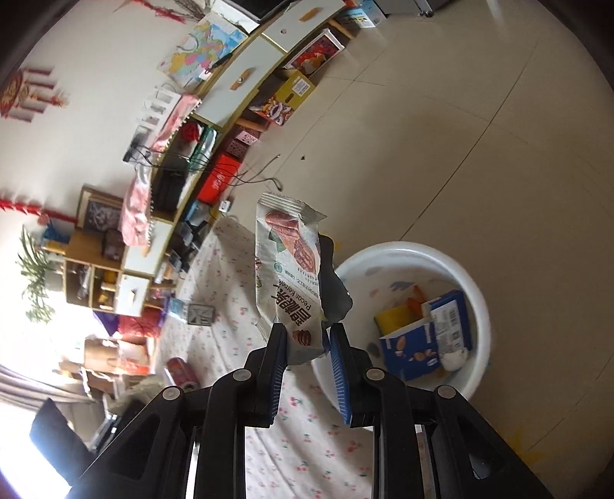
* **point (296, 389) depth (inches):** 9.8
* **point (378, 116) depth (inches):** 24.7
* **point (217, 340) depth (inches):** 14.2
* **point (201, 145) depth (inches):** 35.5
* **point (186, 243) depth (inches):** 44.7
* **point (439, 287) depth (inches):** 13.1
